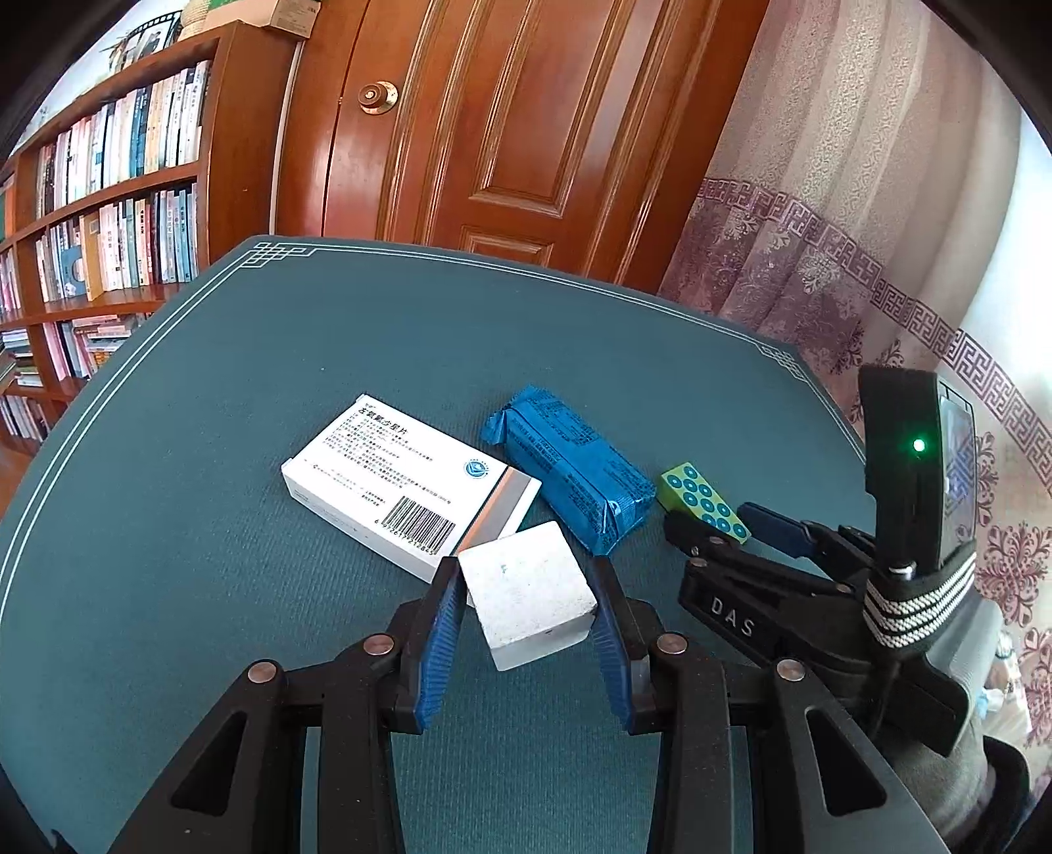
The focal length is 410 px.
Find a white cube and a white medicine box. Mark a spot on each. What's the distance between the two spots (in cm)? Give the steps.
White cube: pixel (526, 602), depth ~ 9.8 cm
White medicine box: pixel (388, 480), depth ~ 16.2 cm
Gap in the image plane ~ 6.4 cm
Depth gap = 16.2 - 9.8 = 6.4 cm
Straight-line distance = sqrt(gap in the image plane**2 + depth gap**2) = sqrt(6.4**2 + 6.4**2) = 9.1 cm
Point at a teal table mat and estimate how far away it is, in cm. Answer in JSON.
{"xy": [263, 368], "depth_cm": 21.6}
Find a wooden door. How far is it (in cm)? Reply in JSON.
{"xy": [513, 132], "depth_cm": 56.5}
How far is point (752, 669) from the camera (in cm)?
7.0
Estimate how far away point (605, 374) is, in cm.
30.1
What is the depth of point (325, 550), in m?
0.154
